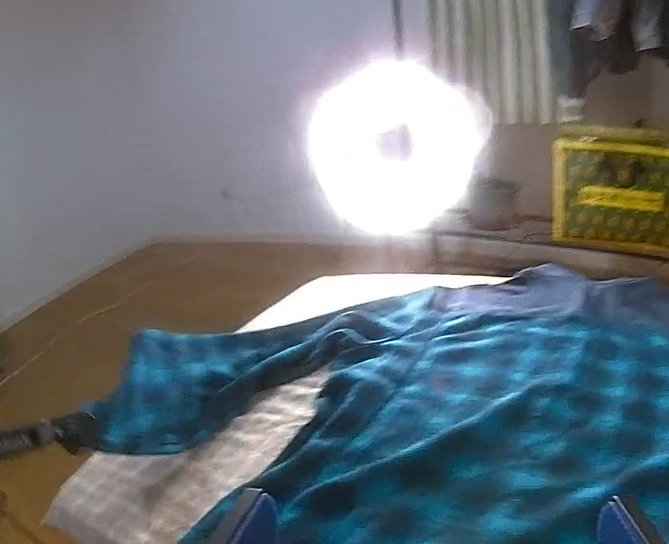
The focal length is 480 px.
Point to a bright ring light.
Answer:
[391,143]

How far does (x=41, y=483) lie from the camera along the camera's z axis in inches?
38.84

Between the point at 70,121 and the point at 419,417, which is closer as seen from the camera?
the point at 419,417

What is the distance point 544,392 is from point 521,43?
1.03 metres

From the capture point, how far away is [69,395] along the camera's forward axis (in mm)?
1338

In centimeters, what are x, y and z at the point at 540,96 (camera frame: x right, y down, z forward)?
(51.7, -49.2, 113.7)

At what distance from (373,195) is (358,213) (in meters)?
0.05

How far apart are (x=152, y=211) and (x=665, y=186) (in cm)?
253.4

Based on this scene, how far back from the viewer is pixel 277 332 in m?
0.68

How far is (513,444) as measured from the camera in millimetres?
379

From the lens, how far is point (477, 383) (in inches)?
19.20

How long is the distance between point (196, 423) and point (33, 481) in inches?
34.09

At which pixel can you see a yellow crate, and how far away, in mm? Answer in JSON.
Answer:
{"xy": [619, 197], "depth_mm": 1036}

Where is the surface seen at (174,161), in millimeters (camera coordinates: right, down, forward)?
(-879, -620, 2472)

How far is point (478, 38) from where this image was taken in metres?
1.16

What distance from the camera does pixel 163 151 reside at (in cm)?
250.5

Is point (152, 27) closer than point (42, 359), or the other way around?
point (42, 359)

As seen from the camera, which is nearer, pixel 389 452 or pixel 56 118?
pixel 389 452

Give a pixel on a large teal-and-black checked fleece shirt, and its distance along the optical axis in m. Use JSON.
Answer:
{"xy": [506, 445], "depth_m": 0.381}

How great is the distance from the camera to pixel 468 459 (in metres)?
0.38
